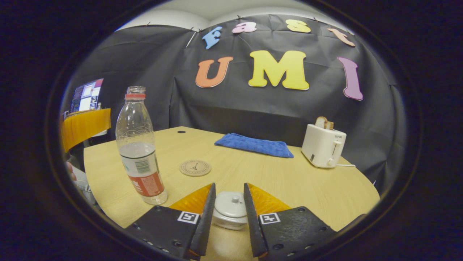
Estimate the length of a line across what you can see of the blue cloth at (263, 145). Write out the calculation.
True size ≈ 35.1 cm
Edges: (220, 138), (289, 150)
Size in pixels = √((289 − 220)² + (150 − 138)²) = 70 px
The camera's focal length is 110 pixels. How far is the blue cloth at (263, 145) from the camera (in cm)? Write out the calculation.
Depth = focal length × true size / size in pixels = 110 × 35.1 / 70 = 55.2 cm
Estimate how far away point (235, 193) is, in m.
0.135
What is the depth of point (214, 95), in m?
0.744
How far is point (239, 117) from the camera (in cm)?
69.3
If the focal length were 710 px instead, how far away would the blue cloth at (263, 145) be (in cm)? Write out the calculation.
Depth = focal length × true size / size in pixels = 710 × 35.1 / 70 = 356.0 cm
